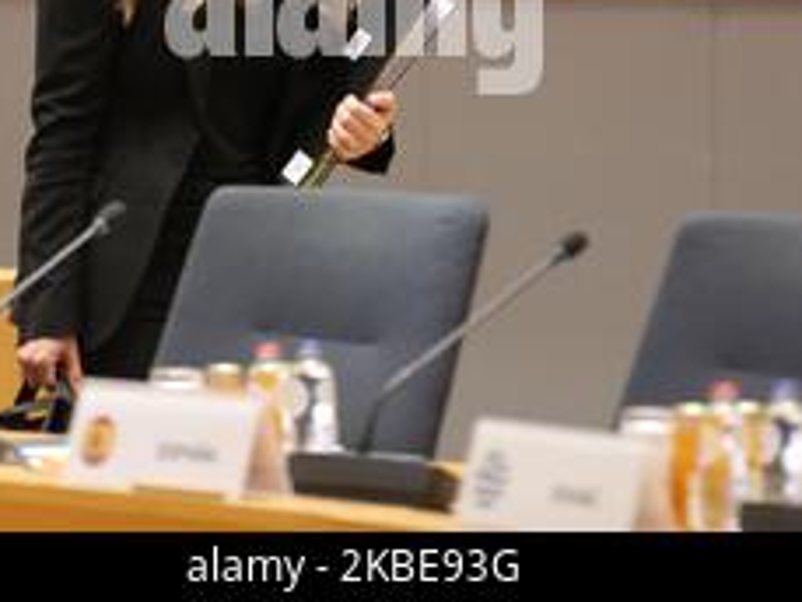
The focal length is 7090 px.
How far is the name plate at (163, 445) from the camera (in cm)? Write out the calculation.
Opposite edges: (70, 432), (284, 445)
Physical size parallel to the image plane ≈ 21.4 cm
Apparent size = √((284 − 70)² + (445 − 432)²) = 214 px
Depth = focal length × physical size ÷ apparent size = 7090 × 21.4 ÷ 214 = 709.0 cm
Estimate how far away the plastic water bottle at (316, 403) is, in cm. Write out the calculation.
Opposite edges: (310, 340), (319, 453)
Physical size parallel to the image plane ≈ 12.8 cm
Apparent size = √((319 − 310)² + (453 − 340)²) = 113 px
Depth = focal length × physical size ÷ apparent size = 7090 × 12.8 ÷ 113 = 803.1 cm
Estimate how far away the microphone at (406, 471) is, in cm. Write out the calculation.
Opposite edges: (292, 482), (591, 240)
Physical size parallel to the image plane ≈ 39.1 cm
Apparent size = √((591 − 292)² + (482 − 240)²) = 385 px
Depth = focal length × physical size ÷ apparent size = 7090 × 39.1 ÷ 385 = 720.0 cm
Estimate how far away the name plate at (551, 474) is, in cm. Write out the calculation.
Opposite edges: (460, 473), (643, 494)
Physical size parallel to the image plane ≈ 16.8 cm
Apparent size = √((643 − 460)² + (494 − 473)²) = 184 px
Depth = focal length × physical size ÷ apparent size = 7090 × 16.8 ÷ 184 = 647.3 cm
